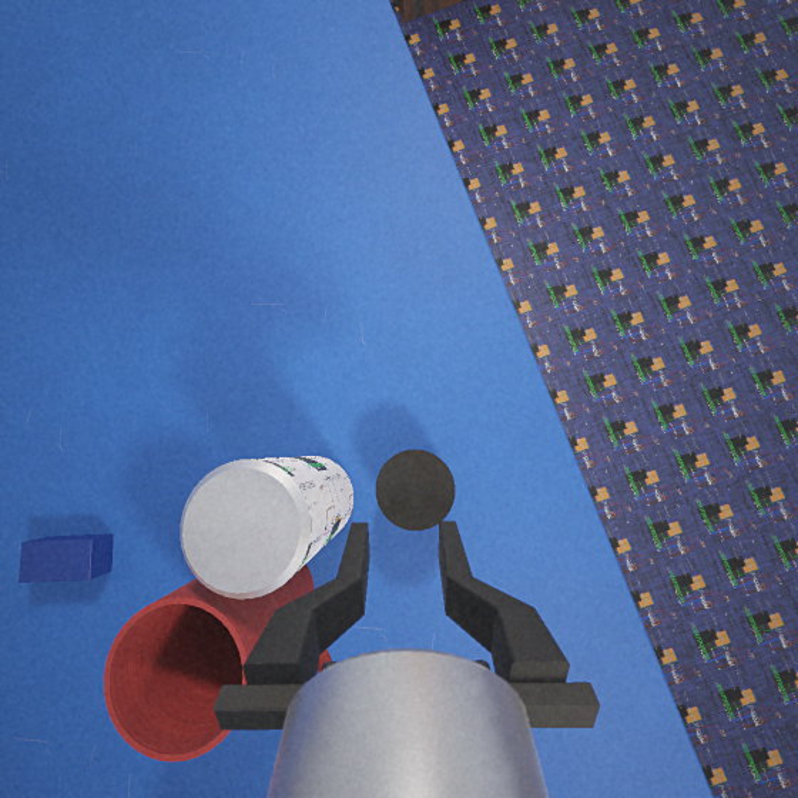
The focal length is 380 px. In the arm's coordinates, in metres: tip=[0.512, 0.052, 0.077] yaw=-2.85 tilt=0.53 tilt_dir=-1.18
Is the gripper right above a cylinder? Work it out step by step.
Cylinder: pixel (415, 489)
Going straight down, the gripper lands at: (412, 502)
Error right in the picture ≈ 0.002 m
Error up in the picture ≈ 0.009 m
Picture right, in the arm's axes = (cos(yaw), sin(yaw)) = (cos(-2.85), sin(-2.85)) = (-0.958, -0.287)
Picture up, in the arm's axes = (-sin(yaw), cos(yaw)) = (0.287, -0.958)
Move = error right × picture right + error up × picture up = 0.002 × (-0.958, -0.287) + 0.009 × (0.287, -0.958) = (0.001, -0.009) m
Goal = tip + move = (0.512, 0.052) + (0.001, -0.009) = (0.513, 0.043) m
Distance to move = √(0.001² + (-0.009)²) = 0.009 m
Lined up (within 0.02 m)? 0.009 < 0.02, so yes
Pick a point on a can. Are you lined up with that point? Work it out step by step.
Can: pixel (262, 522)
Going straight down, the gripper lands at: (412, 502)
Error right in the picture ≈ -0.069 m
Error up in the picture ≈ 0.002 m
Picture right, in the arm's axes = (cos(yaw), sin(yaw)) = (cos(-2.85), sin(-2.85)) = (-0.958, -0.287)
Picture up, in the arm's axes = (-sin(yaw), cos(yaw)) = (0.287, -0.958)
Move = error right × picture right + error up × picture up = -0.069 × (-0.958, -0.287) + 0.002 × (0.287, -0.958) = (0.067, 0.018) m
Goal = tip + move = (0.512, 0.052) + (0.067, 0.018) = (0.579, 0.070) m
Distance to move = √(0.067² + 0.018²) = 0.069 m
Lined up (within 0.02 m)? 0.069 ≥ 0.02, so no
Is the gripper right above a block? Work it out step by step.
Block: pixel (66, 557)
Going straight down, the gripper lands at: (412, 502)
Error right in the picture ≈ -0.264 m
Error up in the picture ≈ -0.043 m
Picture right, in the arm's axes = (cos(yaw), sin(yaw)) = (cos(-2.85), sin(-2.85)) = (-0.958, -0.287)
Picture up, in the arm's axes = (-sin(yaw), cos(yaw)) = (0.287, -0.958)
Move = error right × picture right + error up × picture up = -0.264 × (-0.958, -0.287) + (-0.043) × (0.287, -0.958) = (0.241, 0.117) m
Goal = tip + move = (0.512, 0.052) + (0.241, 0.117) = (0.753, 0.169) m
Distance to move = √(0.241² + 0.117²) = 0.268 m
Lined up (within 0.02 m)? 0.268 ≥ 0.02, so no
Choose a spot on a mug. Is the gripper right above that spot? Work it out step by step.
Mug: pixel (185, 664)
Going straight down, the gripper lands at: (412, 502)
Error right in the picture ≈ -0.141 m
Error up in the picture ≈ -0.095 m
Picture right, in the arm's axes = (cos(yaw), sin(yaw)) = (cos(-2.85), sin(-2.85)) = (-0.958, -0.287)
Picture up, in the arm's axes = (-sin(yaw), cos(yaw)) = (0.287, -0.958)
Move = error right × picture right + error up × picture up = -0.141 × (-0.958, -0.287) + (-0.095) × (0.287, -0.958) = (0.108, 0.131) m
Goal = tip + move = (0.512, 0.052) + (0.108, 0.131) = (0.620, 0.183) m
Distance to move = √(0.108² + 0.131²) = 0.170 m
Lined up (within 0.02 m)? 0.170 ≥ 0.02, so no
